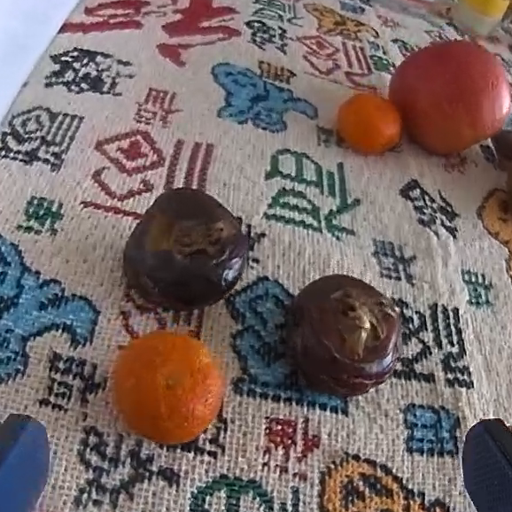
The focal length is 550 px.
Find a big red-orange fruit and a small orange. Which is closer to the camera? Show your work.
Big red-orange fruit: pixel (447, 89), depth ≈ 25.7 cm
Small orange: pixel (167, 385), depth ≈ 14.5 cm
Comparison: 14.5 < 25.7
Closer to the camera: small orange
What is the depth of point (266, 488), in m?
0.16
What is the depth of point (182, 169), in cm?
23.5
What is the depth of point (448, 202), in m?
0.27
